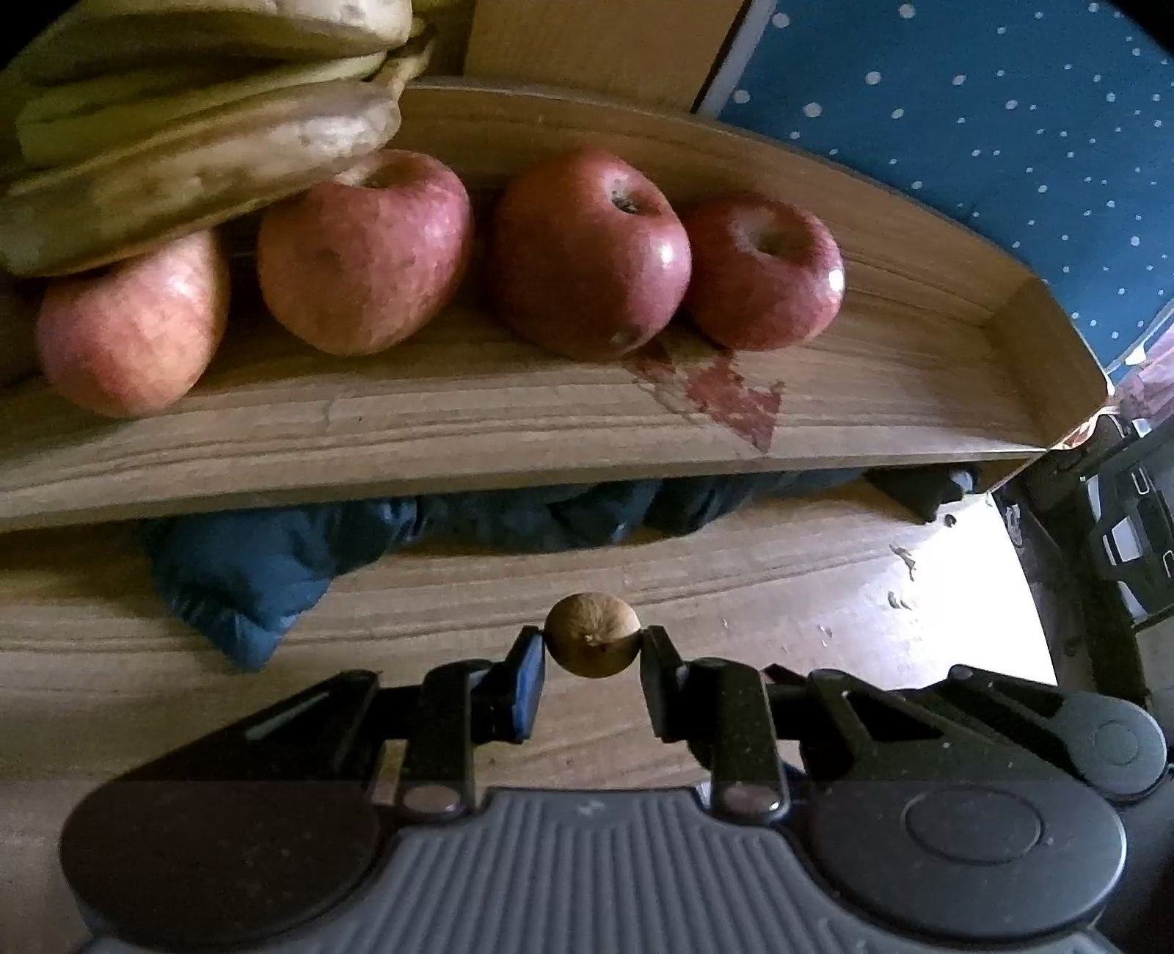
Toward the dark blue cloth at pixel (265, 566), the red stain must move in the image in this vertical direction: down.
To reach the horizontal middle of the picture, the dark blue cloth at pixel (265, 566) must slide right.
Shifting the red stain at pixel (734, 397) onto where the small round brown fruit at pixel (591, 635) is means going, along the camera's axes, 5.4 centimeters to the left, 7.6 centimeters down and 5.7 centimeters back.
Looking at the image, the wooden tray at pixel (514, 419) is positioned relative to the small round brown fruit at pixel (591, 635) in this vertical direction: up.
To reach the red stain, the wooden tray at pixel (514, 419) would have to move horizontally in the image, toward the right.
